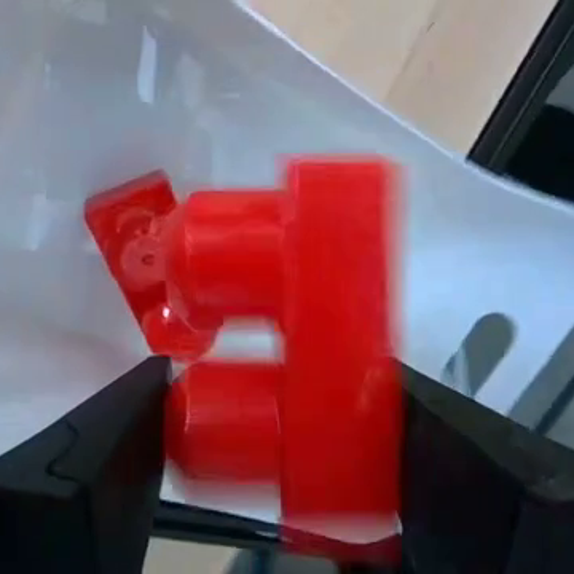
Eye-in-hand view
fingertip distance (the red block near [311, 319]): 3 centimeters
